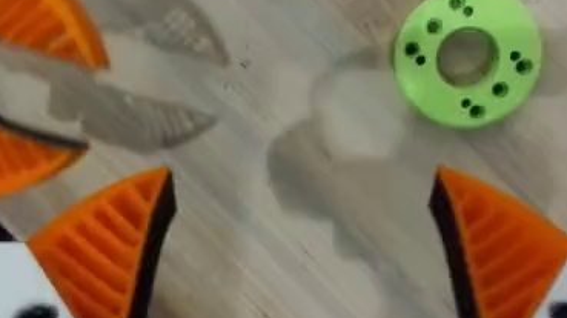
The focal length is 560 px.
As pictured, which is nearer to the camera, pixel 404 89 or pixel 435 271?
pixel 404 89

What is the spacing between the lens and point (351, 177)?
40.2 cm

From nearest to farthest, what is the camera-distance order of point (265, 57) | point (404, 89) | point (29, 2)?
point (29, 2)
point (404, 89)
point (265, 57)

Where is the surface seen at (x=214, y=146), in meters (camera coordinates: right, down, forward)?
(-0.051, -0.009, 0.417)

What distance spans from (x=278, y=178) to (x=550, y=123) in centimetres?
18.9

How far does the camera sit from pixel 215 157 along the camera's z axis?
418mm

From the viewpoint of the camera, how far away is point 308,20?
1.279ft

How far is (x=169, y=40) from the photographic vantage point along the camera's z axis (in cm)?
41.0

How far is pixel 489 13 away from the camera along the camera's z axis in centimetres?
35.0

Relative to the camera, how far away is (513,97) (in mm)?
356

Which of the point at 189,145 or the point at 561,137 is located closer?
the point at 561,137

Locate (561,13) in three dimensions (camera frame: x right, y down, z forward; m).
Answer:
(0.178, -0.093, 0.361)

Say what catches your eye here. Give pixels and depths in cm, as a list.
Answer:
- lime-green disc (466, 56): 36.9 cm

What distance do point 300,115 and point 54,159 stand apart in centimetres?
19.3

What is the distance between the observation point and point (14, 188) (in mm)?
247

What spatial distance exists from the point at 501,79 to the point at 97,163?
0.973 feet

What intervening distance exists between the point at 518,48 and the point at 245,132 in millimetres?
191

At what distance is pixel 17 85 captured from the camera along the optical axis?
0.436 m
